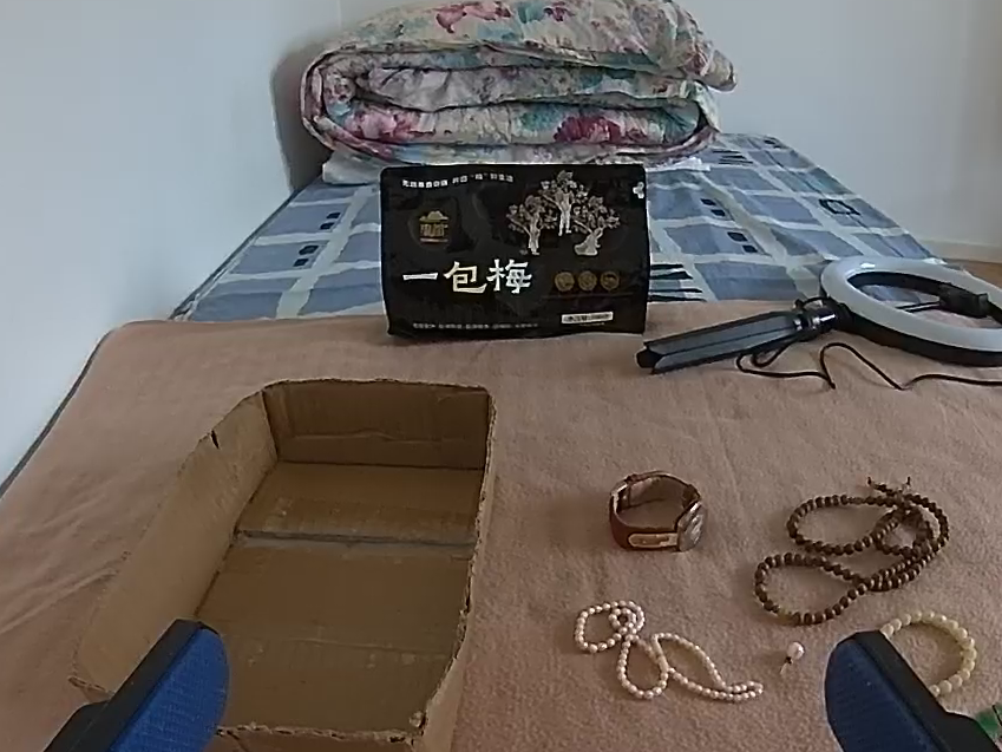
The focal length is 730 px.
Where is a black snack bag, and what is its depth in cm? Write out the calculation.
Location: (492, 253)
Opposite edges: (382, 252), (648, 252)
Apparent size = 648 - 382 = 266 px
True size: about 23.4 cm
Distance from the camera = focal length * true size / apparent size = 730 * 23.4 / 266 = 64.2 cm
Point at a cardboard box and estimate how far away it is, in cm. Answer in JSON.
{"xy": [322, 524], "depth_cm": 43.7}
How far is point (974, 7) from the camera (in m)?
1.40
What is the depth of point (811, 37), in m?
1.49
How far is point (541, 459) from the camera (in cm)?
50.1
